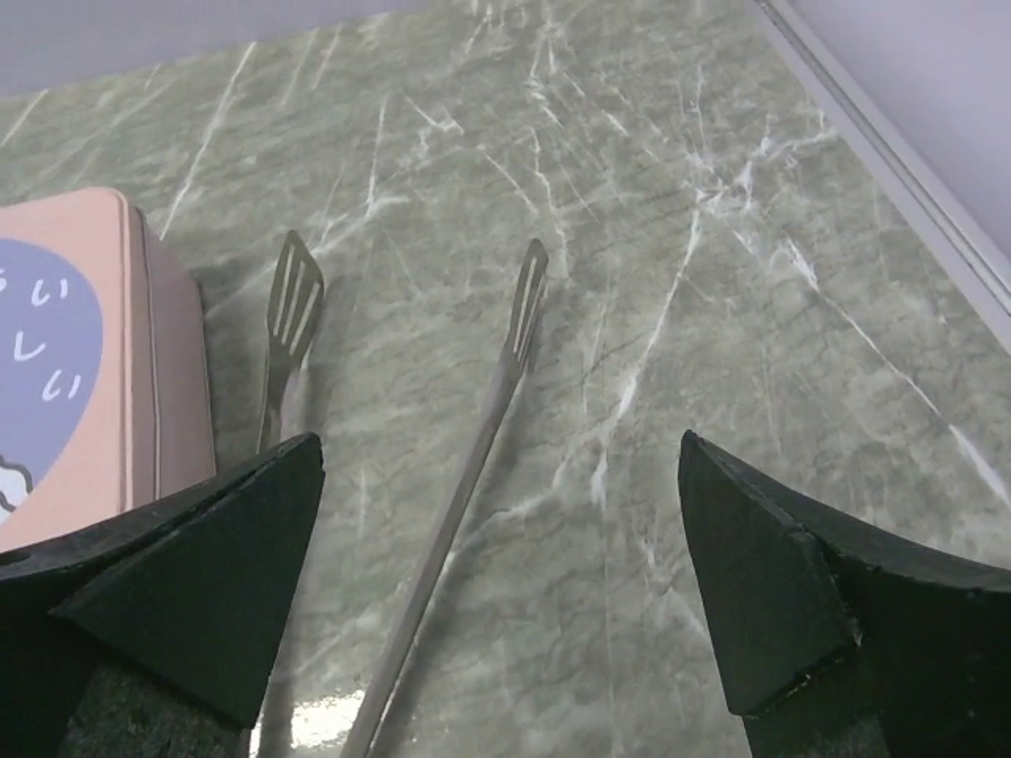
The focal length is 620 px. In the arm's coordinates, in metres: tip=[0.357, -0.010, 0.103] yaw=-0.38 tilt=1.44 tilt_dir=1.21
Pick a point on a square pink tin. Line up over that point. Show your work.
Square pink tin: pixel (103, 363)
Going straight down, the gripper lands at: (536, 563)
Gap right in the picture ≈ -0.151 m
Gap up in the picture ≈ 0.057 m
Picture right, in the arm's axes = (cos(yaw), sin(yaw)) = (cos(-0.38), sin(-0.38)) = (0.929, -0.371)
Picture up, in the arm's axes = (-sin(yaw), cos(yaw)) = (0.371, 0.929)
Move = gap right × picture right + gap up × picture up = -0.151 × (0.929, -0.371) + 0.057 × (0.371, 0.929) = (-0.119, 0.109) m
Target = tip + move = (0.357, -0.010) + (-0.119, 0.109) = (0.238, 0.099) m
Length of the move = √((-0.119)² + 0.109²) = 0.161 m
Lined up before the move (within 0.02 m)? 0.161 ≥ 0.02, so no
